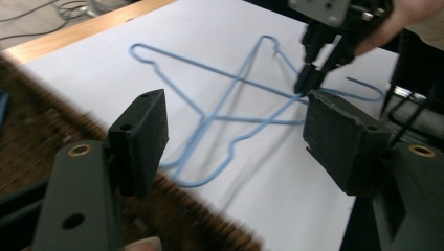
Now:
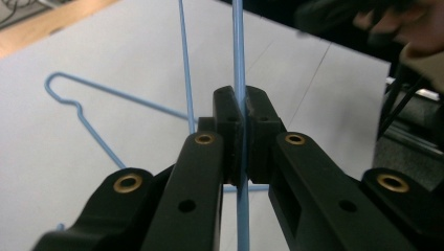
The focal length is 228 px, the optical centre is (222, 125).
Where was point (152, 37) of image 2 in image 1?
[203, 25]
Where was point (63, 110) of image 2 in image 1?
[144, 66]
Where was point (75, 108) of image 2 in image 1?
[153, 65]
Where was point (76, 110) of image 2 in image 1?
[154, 66]
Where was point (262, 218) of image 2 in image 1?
[292, 138]
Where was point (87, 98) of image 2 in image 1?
[160, 60]
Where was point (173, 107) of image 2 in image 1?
[223, 69]
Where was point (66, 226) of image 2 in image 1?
hidden
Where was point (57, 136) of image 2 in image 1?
[142, 80]
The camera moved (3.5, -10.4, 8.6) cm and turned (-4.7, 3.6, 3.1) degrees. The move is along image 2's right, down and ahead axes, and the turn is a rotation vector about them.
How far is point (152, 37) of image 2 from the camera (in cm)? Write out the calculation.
Match in image 1: (203, 25)
Lens distortion: small
Corrected for the turn = (203, 25) rotated by (4.7, -3.6, -3.1) degrees = (181, 3)
Parallax in y = 3 - 37 = -34 px
Pixels from centre = 3 - 125 = -122 px
Depth = (focal length * move down - pixels from centre * move ahead) / parallax = (228 * (-10.4) - (-122) * 8.6) / (-34) = (-2371.2 - (-1049.2)) / (-34) = -1322 / (-34) = 38.9 cm
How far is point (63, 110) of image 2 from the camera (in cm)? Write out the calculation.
Match in image 1: (144, 66)
Lens distortion: small
Corrected for the turn = (144, 66) rotated by (4.7, -3.6, -3.1) degrees = (122, 49)
Parallax in y = 49 - 110 = -61 px
Pixels from centre = 49 - 125 = -76 px
Depth = (focal length * move down - pixels from centre * move ahead) / parallax = (228 * (-10.4) - (-76) * 8.6) / (-61) = (-2371.2 - (-653.6)) / (-61) = -1717.6 / (-61) = 28.2 cm
